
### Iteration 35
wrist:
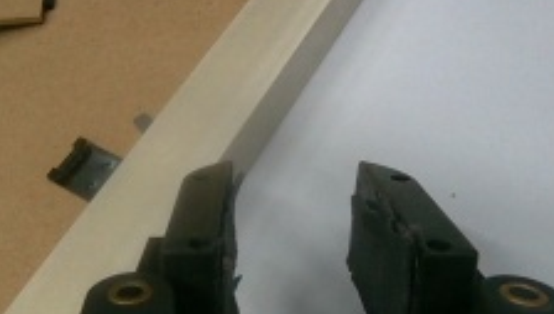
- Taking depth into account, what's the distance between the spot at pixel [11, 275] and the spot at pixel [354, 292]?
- Roughly 3.3 inches.
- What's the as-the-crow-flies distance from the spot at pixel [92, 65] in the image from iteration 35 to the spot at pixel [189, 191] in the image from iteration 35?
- Around 3.5 inches, point to point.

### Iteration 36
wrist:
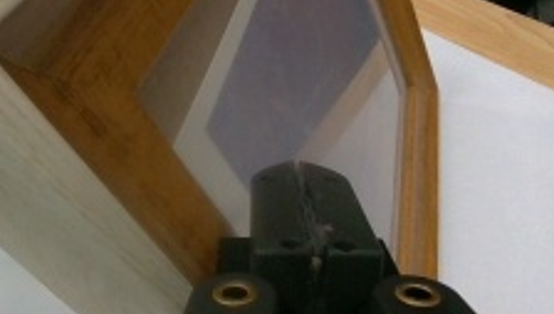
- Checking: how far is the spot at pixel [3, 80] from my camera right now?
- 2.5 inches, roughly.
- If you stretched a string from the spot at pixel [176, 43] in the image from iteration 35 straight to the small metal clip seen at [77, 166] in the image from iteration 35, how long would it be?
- My estimate is 1.9 inches.
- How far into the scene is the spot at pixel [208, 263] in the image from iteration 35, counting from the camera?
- It's about 2.8 inches away.
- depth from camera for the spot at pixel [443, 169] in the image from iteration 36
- 11.7 inches from the camera.
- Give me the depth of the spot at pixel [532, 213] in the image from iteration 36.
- Roughly 10.8 inches from the viewpoint.
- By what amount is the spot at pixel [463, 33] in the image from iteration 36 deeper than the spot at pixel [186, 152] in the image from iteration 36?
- 13.1 inches farther.
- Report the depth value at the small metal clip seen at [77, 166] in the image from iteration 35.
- It's 5.5 inches away.
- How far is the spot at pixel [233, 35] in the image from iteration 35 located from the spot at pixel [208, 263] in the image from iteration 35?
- 3.8 inches
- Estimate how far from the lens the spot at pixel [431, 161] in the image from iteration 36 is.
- Somewhere near 11.4 inches.
